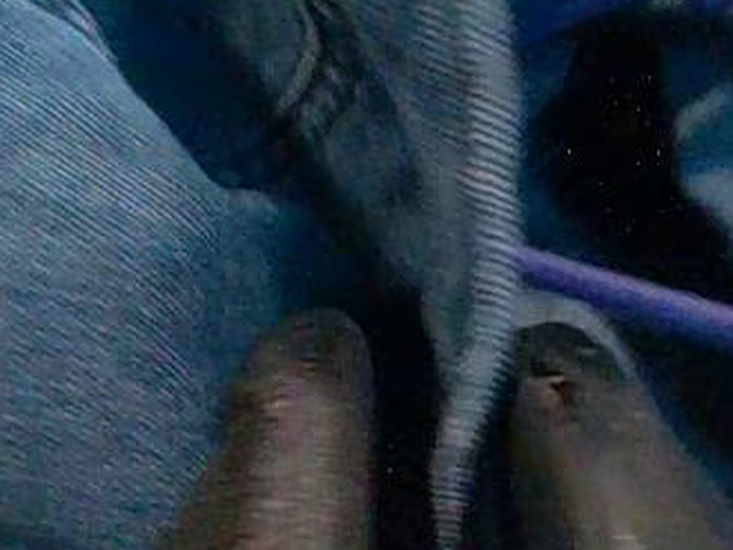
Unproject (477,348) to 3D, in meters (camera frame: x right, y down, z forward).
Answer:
(0.009, 0.006, 0.075)

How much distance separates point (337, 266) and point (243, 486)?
55 mm

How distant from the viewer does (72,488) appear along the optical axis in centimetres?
8.5

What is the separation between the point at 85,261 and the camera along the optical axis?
3.52 inches

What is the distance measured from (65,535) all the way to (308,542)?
0.035 m

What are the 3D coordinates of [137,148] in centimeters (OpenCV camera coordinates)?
(-2.5, -1.4, 9.8)

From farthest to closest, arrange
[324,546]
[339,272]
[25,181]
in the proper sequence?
[339,272] > [25,181] > [324,546]

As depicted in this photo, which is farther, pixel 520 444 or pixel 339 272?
pixel 339 272

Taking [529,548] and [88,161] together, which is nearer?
[529,548]

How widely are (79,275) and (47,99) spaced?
0.020m

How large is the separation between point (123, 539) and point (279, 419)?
0.026m

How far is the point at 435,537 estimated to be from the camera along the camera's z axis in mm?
82

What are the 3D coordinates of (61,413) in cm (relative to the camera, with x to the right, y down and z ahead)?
(-2.9, 1.3, 8.6)

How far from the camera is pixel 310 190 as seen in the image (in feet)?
0.400

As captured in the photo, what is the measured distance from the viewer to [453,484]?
0.077m

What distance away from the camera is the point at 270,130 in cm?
12.4

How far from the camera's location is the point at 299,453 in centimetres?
6.8

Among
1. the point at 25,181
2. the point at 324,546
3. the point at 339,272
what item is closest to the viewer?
the point at 324,546

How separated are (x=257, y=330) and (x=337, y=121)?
0.030 metres

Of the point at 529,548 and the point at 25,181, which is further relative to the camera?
the point at 25,181

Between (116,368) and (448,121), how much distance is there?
40 mm

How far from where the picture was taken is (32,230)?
8.8cm

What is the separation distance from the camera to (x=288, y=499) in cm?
6.4
